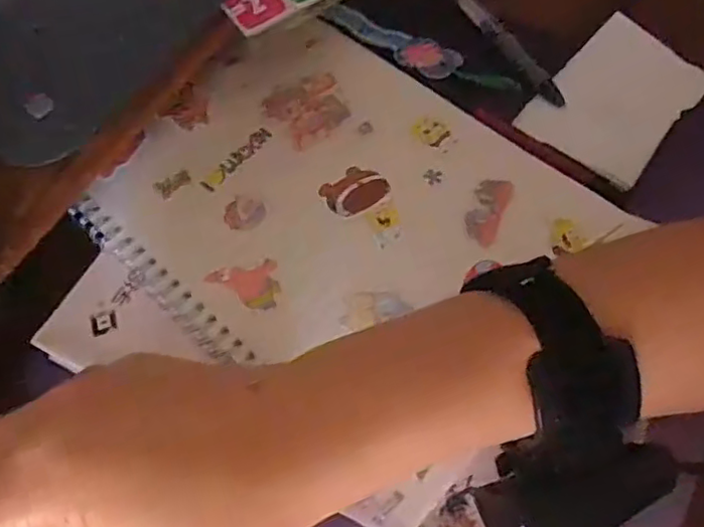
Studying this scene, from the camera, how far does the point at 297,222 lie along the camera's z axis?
0.293 m

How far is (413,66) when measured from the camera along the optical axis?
1.123 ft

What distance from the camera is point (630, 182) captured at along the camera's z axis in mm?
311

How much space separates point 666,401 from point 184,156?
0.242m

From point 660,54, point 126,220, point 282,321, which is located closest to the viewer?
point 282,321

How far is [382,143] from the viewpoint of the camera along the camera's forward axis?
31.4 centimetres

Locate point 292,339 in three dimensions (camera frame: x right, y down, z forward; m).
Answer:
(-0.026, 0.032, 0.271)

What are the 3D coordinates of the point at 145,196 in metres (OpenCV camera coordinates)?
(-0.100, -0.033, 0.305)

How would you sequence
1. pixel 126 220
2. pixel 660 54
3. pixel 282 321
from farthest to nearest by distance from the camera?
pixel 660 54 > pixel 126 220 > pixel 282 321

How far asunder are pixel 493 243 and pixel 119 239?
0.176 meters

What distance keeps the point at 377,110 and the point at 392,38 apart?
0.062 metres

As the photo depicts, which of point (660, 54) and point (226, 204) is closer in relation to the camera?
point (226, 204)

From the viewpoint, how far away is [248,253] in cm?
28.9

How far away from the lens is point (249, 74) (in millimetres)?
330

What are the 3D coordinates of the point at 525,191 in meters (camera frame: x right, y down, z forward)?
(0.083, -0.035, 0.299)

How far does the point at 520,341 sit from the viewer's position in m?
0.204

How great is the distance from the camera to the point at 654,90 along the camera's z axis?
0.329 meters

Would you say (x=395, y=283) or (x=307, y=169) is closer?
(x=395, y=283)

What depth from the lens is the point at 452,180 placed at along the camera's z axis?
0.301 meters

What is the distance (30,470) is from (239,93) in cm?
22.1

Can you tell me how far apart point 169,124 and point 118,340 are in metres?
0.110

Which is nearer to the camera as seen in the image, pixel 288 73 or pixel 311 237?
pixel 311 237

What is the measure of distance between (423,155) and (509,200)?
48 mm
